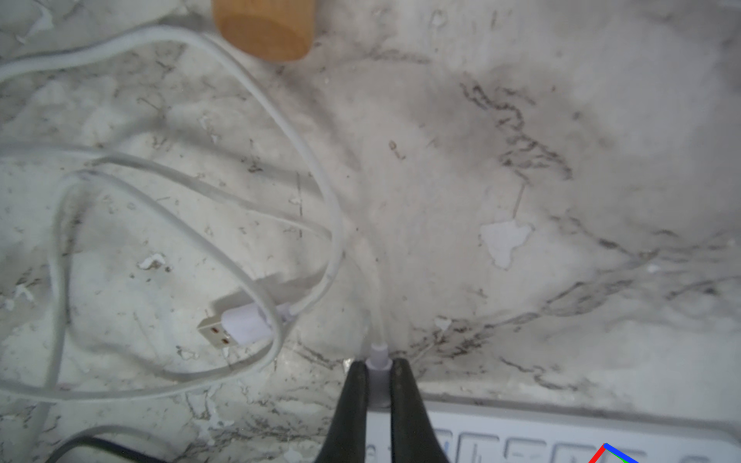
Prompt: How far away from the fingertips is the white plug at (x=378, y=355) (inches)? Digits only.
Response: 0.3

